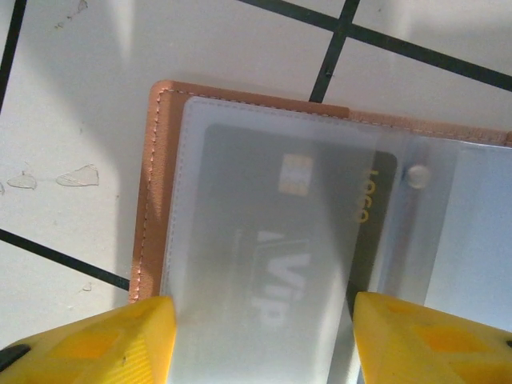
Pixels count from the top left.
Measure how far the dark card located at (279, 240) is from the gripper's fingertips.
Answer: 2.2 centimeters.
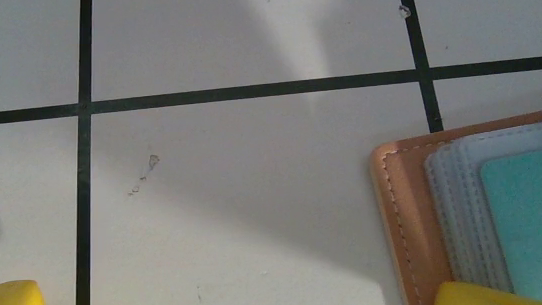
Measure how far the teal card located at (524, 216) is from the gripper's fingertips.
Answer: 7.0 centimeters.
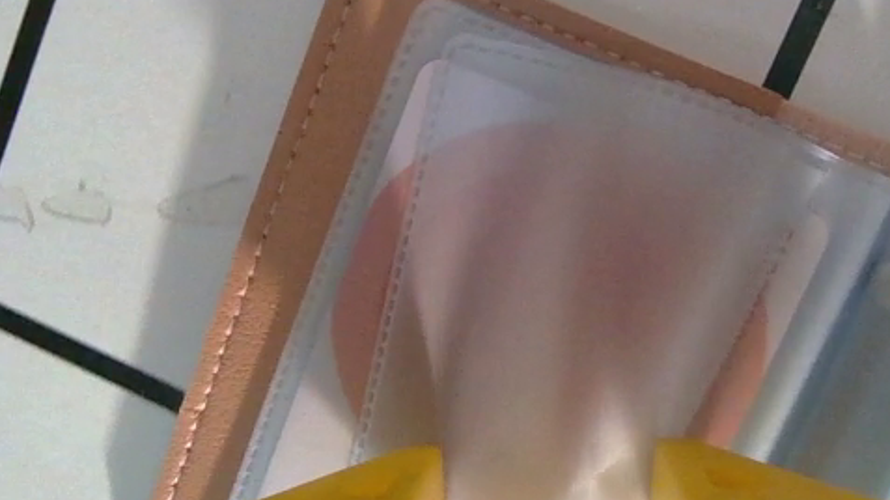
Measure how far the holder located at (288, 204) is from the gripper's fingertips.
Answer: 5.1 centimeters.
